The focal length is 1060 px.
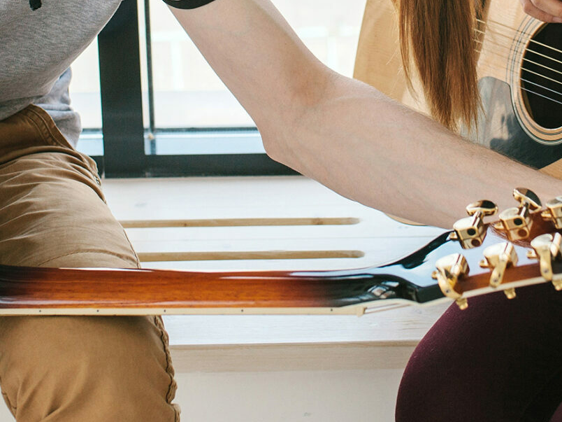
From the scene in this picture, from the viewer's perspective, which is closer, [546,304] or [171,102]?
[546,304]

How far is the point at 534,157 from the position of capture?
4.29 feet

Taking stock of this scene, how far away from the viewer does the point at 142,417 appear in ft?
3.19

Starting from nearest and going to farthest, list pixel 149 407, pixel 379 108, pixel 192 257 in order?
pixel 149 407 → pixel 379 108 → pixel 192 257

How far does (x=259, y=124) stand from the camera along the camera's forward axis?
1287 millimetres

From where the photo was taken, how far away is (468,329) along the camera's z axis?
1.15m

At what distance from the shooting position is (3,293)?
0.99 meters

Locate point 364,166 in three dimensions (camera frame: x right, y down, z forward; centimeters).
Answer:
(10, -5, 128)

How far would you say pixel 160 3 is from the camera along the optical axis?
192cm

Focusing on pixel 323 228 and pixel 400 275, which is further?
pixel 323 228

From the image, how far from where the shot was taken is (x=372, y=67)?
1538mm

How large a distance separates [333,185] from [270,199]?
487mm

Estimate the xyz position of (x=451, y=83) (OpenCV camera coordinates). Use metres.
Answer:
(0.22, -0.16, 1.33)

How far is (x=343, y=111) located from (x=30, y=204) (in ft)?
1.25

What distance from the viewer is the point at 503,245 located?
0.78 meters

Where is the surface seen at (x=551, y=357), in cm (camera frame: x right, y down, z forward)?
(29, 16, 112)

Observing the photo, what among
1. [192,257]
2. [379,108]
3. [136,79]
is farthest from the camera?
[136,79]

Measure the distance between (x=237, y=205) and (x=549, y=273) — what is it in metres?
1.09

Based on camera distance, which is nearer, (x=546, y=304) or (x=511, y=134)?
(x=546, y=304)

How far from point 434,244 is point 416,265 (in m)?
0.03

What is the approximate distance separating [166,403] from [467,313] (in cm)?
37

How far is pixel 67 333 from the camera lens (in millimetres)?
998

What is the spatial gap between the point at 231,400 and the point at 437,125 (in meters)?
0.45
